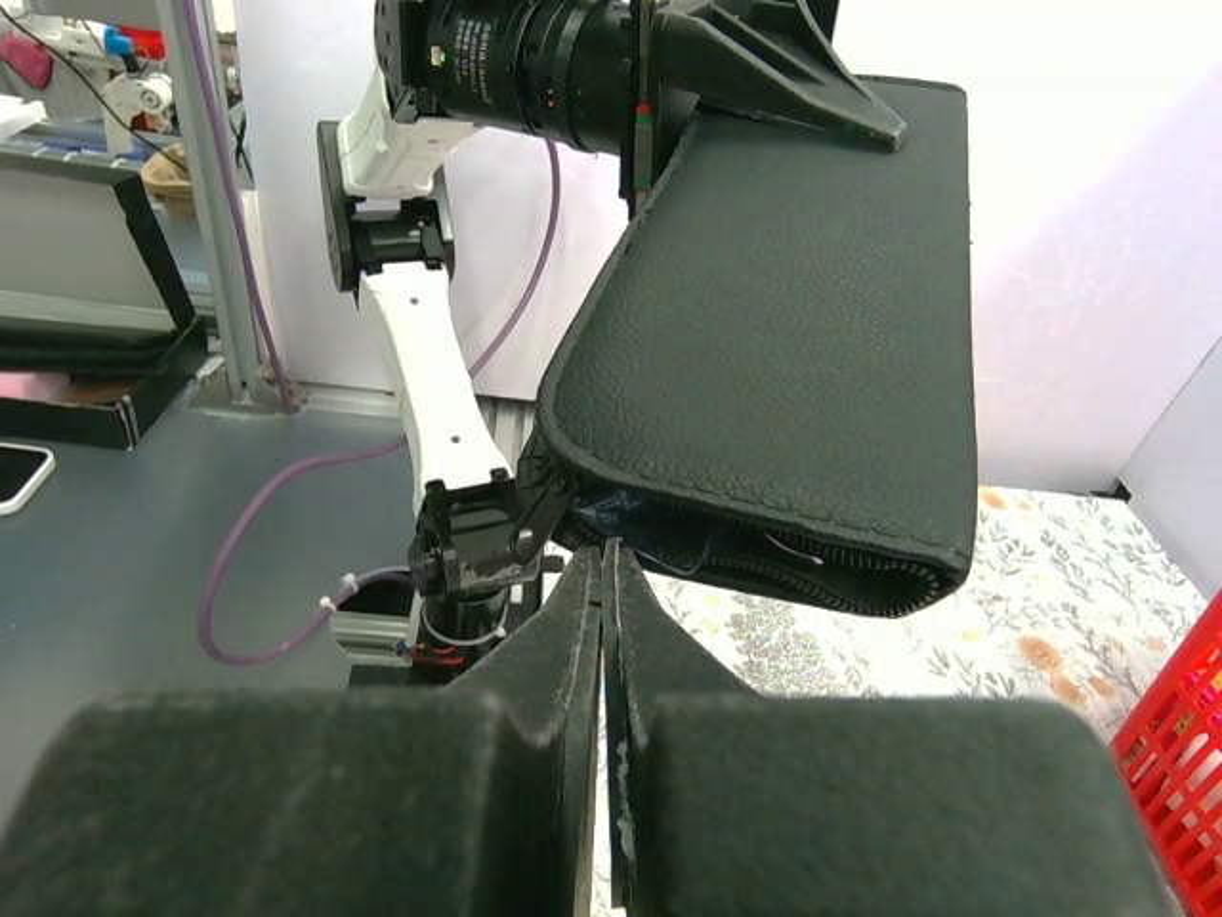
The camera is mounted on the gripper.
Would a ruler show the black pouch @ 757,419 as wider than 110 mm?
no
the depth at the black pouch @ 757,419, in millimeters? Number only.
149
